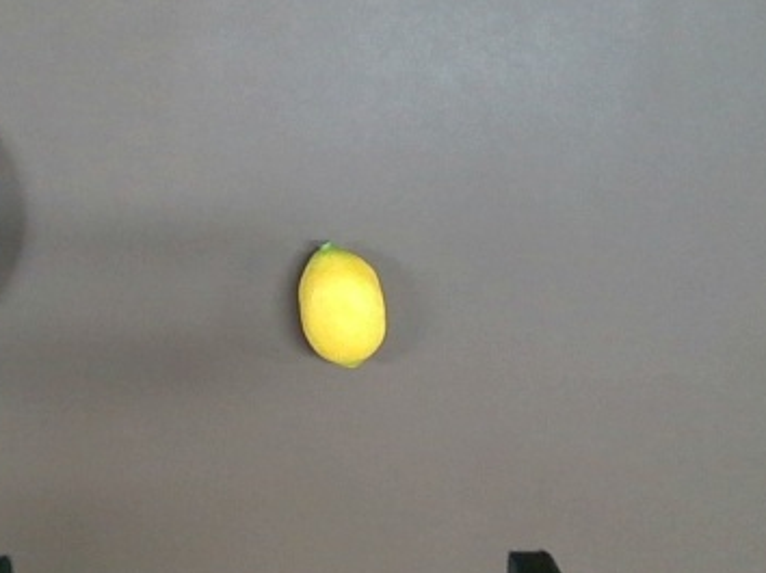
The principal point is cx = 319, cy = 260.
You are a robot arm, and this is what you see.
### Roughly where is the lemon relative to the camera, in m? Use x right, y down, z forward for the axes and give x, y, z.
(0.015, 0.019, 0.569)

